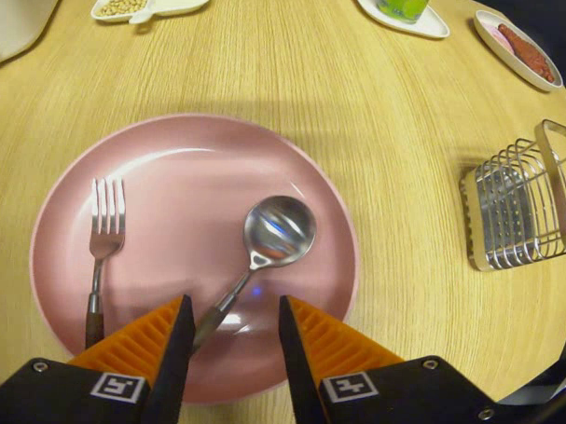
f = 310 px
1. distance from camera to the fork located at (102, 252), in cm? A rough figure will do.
Approx. 17 cm.
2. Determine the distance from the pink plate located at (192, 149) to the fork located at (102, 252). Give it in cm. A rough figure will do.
Approx. 10 cm.
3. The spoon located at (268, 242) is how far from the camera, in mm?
Approx. 180 mm.
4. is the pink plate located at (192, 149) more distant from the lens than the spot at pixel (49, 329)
Yep.
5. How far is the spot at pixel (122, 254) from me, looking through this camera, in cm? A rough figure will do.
Approx. 18 cm.
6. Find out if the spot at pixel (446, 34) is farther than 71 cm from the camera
Nope.
